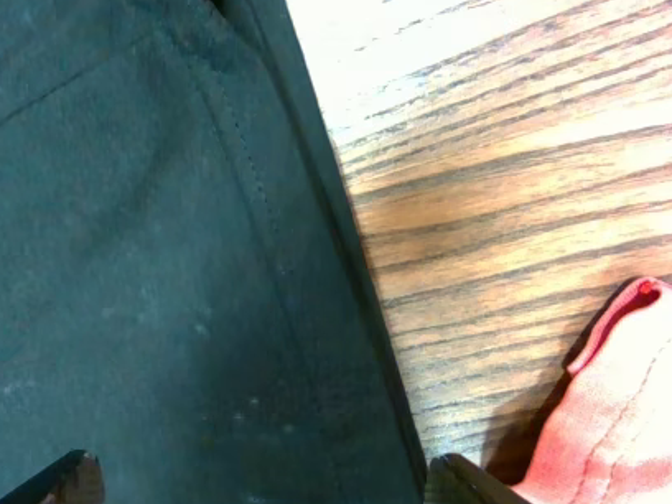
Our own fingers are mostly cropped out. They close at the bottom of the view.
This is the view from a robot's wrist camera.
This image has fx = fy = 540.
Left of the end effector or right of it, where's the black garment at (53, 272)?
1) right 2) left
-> 2)
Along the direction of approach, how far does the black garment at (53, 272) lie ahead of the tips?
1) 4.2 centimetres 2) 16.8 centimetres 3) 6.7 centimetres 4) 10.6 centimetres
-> 3)
